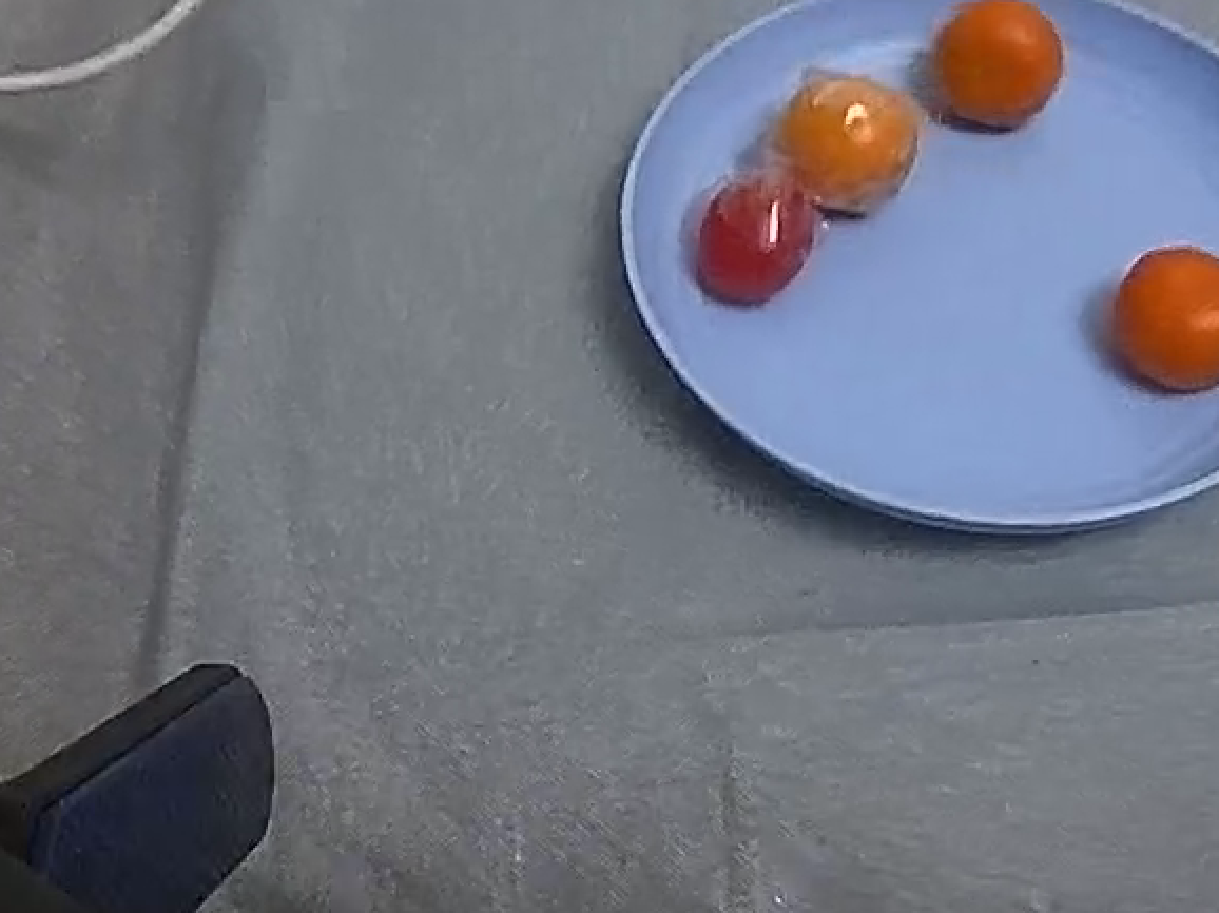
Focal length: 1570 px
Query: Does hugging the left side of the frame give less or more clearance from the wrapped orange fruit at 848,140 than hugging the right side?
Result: More.
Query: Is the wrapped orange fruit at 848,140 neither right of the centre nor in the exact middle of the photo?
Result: No.
